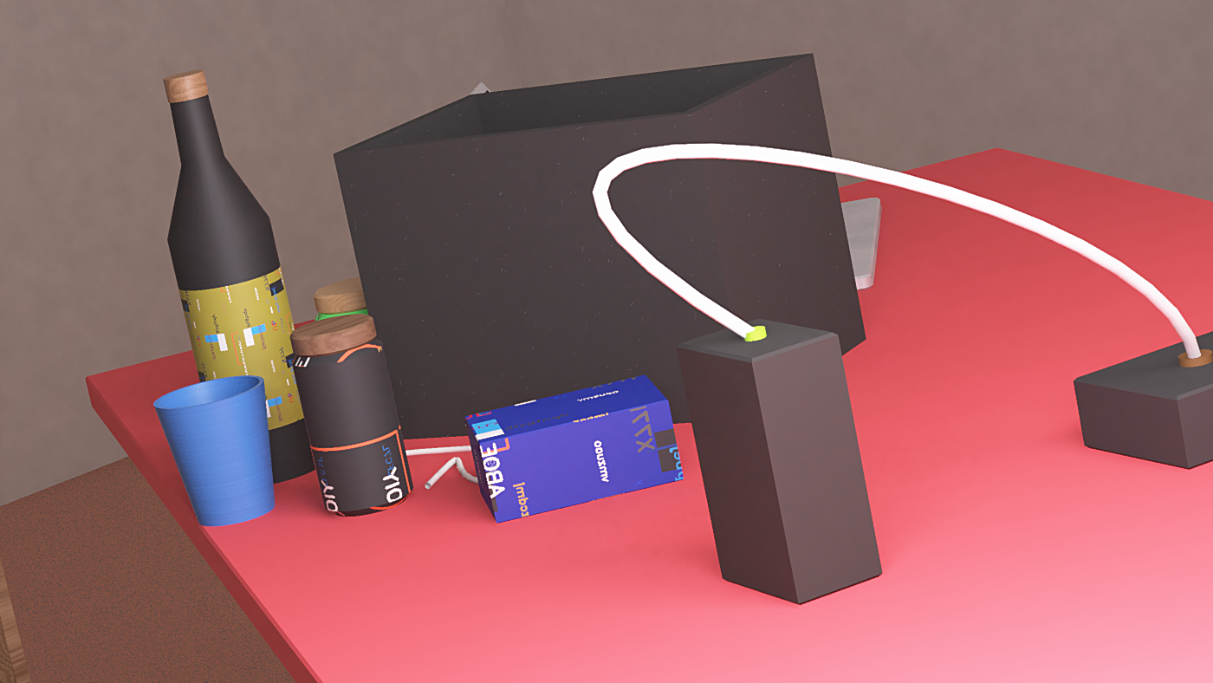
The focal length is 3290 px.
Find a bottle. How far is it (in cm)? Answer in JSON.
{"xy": [231, 276], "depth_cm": 236.4}
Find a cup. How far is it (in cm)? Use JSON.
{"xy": [221, 447], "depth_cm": 228.5}
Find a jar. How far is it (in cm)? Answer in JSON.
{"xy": [350, 415], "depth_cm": 223.5}
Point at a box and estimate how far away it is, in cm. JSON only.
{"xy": [574, 448], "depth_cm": 216.4}
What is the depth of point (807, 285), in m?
2.391
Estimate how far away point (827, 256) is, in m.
2.422
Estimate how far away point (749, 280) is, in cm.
231.4
